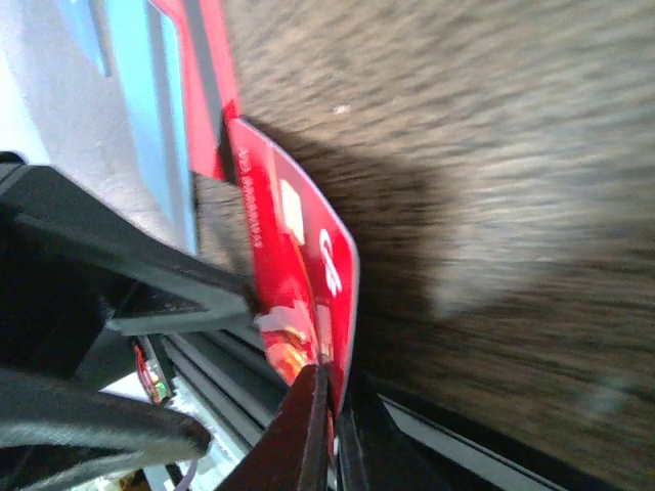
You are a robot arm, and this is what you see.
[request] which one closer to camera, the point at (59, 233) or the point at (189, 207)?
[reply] The point at (59, 233).
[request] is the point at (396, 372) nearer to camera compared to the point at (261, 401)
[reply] Yes.
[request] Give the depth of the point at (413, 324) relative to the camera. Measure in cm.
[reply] 6.5cm.
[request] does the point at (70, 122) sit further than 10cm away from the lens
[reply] Yes.
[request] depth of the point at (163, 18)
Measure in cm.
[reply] 9.7cm.
